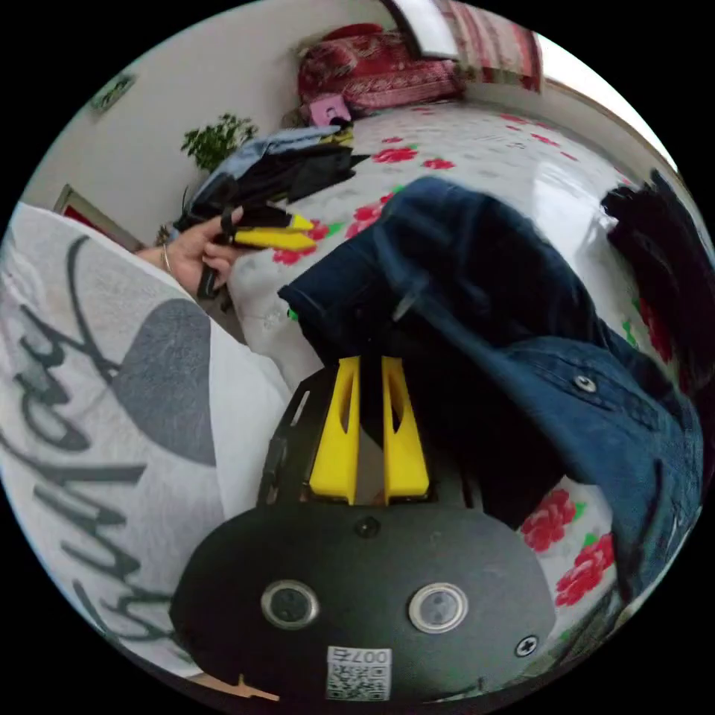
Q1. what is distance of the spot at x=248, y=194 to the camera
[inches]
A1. Looks like 16.9 inches.

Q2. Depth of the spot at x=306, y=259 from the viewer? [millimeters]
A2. 349 millimeters from the camera.

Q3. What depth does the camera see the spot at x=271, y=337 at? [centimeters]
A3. Maybe 30.0 centimeters.

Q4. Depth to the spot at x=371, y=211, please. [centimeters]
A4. Somewhere near 35.0 centimeters.

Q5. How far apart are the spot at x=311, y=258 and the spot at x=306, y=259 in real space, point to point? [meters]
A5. Roughly 0.012 meters in a straight line.

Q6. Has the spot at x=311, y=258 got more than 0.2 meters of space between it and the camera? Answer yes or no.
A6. yes

